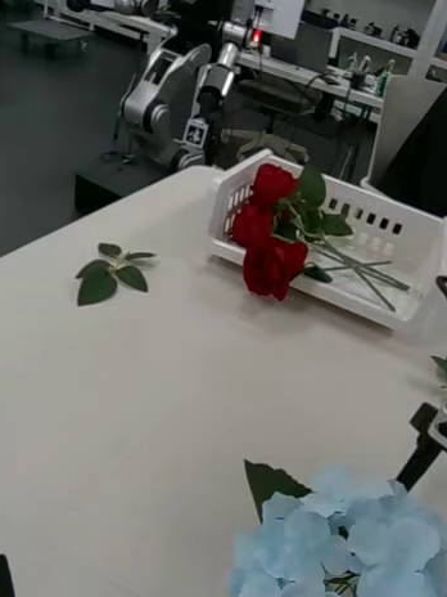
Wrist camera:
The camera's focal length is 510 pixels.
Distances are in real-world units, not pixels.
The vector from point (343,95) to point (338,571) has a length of 9.0 feet.
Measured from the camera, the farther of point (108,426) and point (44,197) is point (44,197).
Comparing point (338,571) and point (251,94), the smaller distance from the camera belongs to point (338,571).
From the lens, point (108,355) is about 1.9 feet away.
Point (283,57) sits 9.8 feet from the camera.
